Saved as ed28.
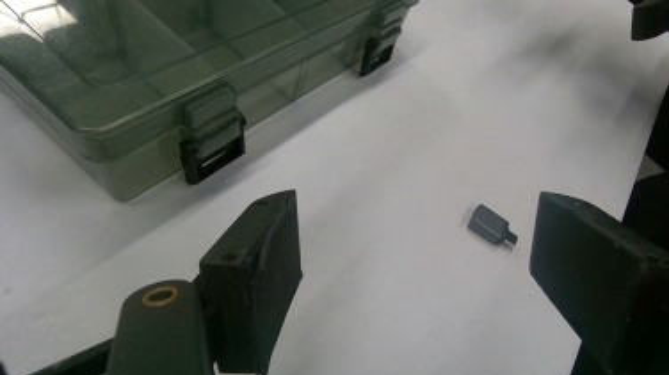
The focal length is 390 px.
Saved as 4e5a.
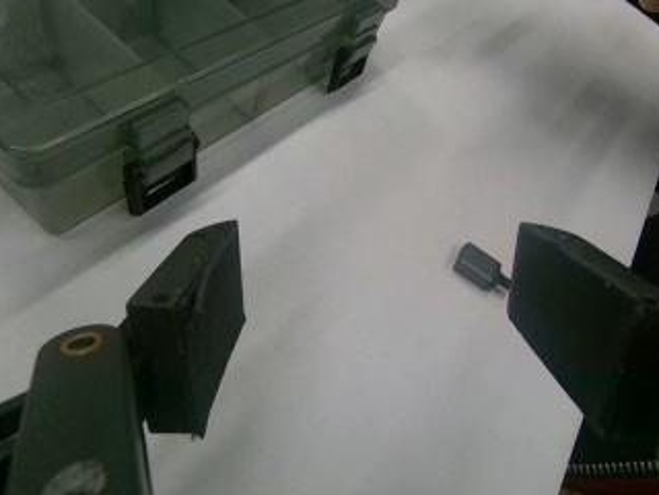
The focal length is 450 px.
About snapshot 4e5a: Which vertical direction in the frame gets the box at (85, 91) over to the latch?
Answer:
Down.
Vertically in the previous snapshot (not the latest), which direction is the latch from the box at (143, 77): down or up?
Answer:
Down.
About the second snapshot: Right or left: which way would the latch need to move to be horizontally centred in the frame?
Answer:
Right.
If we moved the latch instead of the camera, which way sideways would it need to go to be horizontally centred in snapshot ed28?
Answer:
Right.
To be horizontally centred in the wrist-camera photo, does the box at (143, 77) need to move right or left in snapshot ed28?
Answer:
Right.
